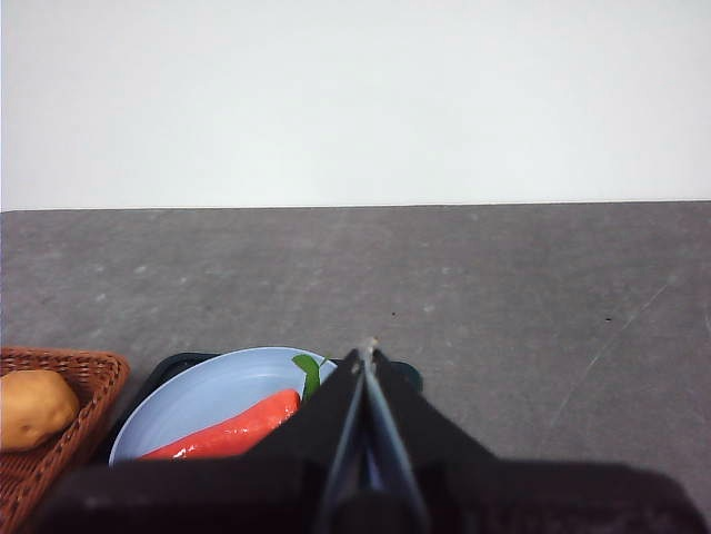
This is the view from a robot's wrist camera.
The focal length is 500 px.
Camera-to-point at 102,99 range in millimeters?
Approximately 781mm.
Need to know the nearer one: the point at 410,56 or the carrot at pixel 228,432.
It's the carrot at pixel 228,432.
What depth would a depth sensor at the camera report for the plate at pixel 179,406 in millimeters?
It's 450mm away.
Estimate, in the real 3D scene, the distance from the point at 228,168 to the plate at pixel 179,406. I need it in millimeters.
Just about 466mm.
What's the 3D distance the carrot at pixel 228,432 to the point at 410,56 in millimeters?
Approximately 540mm.
